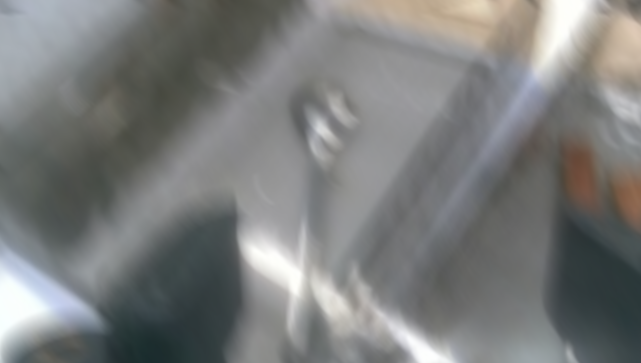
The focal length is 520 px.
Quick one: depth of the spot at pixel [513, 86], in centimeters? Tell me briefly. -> Estimated at 27.8 cm.
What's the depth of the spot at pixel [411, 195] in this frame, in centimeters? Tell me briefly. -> About 20.4 cm from the camera.
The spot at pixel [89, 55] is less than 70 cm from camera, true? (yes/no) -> yes
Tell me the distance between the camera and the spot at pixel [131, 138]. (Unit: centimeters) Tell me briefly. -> Looks like 27.7 cm.
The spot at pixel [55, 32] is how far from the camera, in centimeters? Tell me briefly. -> 41.3 cm.
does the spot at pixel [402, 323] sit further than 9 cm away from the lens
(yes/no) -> yes
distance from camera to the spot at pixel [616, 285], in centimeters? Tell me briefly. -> That's 7.5 cm.
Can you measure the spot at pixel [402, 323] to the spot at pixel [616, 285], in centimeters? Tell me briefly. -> That's roughly 11.0 cm.
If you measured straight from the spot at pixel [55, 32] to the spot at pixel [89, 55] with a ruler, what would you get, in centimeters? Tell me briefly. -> Best guess: 2.8 cm.
